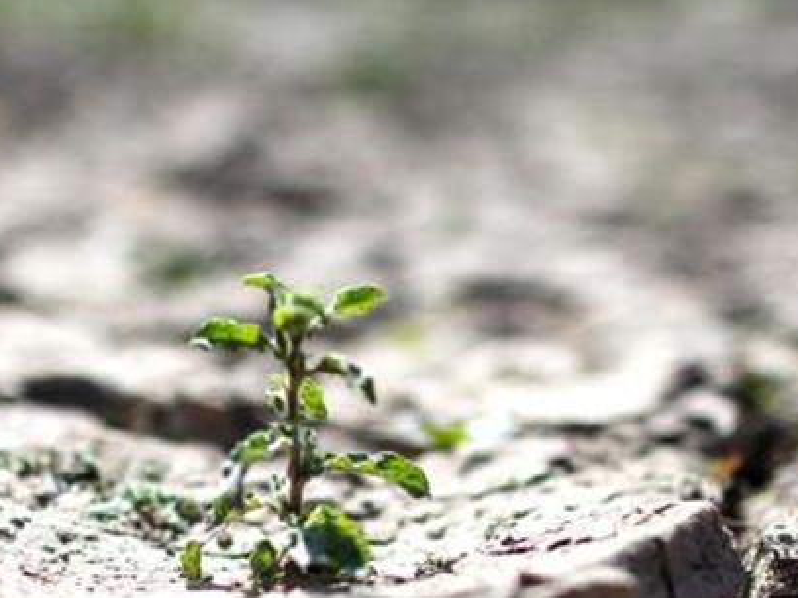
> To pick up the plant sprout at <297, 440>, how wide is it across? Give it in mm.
33 mm.
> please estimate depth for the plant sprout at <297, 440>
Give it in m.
0.422 m.
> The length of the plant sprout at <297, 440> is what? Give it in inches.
2.0 in.
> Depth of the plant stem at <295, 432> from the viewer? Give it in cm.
42.3 cm.
